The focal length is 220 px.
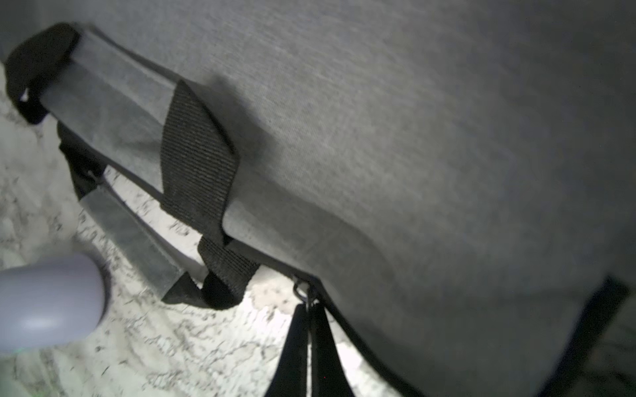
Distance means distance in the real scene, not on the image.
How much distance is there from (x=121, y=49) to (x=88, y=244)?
0.459ft

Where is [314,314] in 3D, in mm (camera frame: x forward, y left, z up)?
(84, -1, -42)

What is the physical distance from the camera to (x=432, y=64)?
83mm

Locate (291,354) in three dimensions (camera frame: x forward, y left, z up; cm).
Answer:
(6.7, 0.6, -4.5)

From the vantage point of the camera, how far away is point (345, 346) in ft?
0.367

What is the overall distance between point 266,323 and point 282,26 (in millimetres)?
139

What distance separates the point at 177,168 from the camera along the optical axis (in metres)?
0.105

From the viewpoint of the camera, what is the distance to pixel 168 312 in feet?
0.484

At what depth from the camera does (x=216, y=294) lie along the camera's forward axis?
0.132 metres

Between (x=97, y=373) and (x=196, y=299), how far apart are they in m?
0.118

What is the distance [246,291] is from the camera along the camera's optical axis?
0.131 meters

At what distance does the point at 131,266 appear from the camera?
0.159m

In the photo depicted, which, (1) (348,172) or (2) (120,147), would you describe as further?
(2) (120,147)

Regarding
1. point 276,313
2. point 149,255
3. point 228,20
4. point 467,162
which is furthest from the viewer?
point 149,255

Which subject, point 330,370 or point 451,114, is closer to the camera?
point 330,370

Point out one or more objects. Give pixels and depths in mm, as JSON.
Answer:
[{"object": "lilac mouse", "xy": [48, 303], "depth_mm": 143}, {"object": "grey laptop bag", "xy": [413, 137], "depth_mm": 83}]

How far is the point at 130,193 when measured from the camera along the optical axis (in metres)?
0.159

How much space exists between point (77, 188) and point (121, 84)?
3.50 inches
